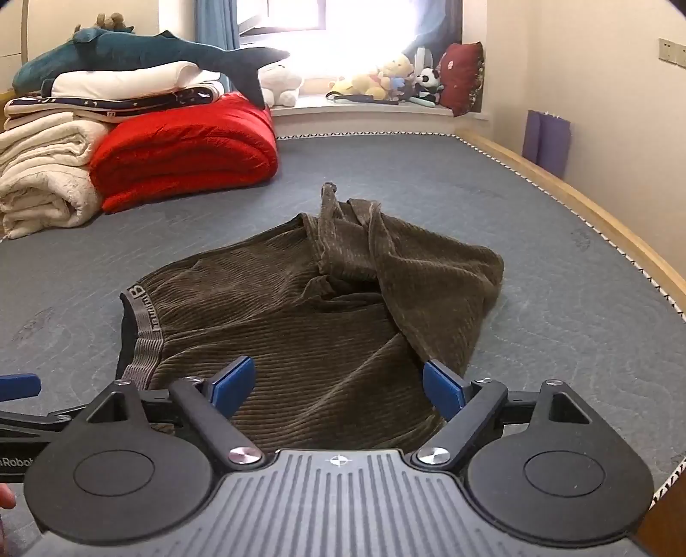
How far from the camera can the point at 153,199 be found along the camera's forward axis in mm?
844

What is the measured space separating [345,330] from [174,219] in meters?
0.576

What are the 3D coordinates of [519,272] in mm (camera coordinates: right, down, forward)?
(323, -33, 526)

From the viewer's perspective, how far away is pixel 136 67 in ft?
2.272

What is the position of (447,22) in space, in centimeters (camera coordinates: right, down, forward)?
(57.0, -145.5, 122.6)

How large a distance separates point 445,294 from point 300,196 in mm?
509

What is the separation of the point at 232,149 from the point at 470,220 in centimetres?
62.1

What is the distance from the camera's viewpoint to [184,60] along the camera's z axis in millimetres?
733

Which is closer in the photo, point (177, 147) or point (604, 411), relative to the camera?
point (604, 411)

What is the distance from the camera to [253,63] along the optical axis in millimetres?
771

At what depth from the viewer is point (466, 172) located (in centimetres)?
94.1

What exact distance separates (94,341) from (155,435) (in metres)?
0.501

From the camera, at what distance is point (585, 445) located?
50 mm

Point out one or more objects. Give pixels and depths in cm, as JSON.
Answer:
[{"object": "plush shark", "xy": [150, 52], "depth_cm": 68.7}]

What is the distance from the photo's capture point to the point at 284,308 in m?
0.433

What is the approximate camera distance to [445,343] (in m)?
0.359

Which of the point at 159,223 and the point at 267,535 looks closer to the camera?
the point at 267,535

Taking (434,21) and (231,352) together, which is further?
(434,21)
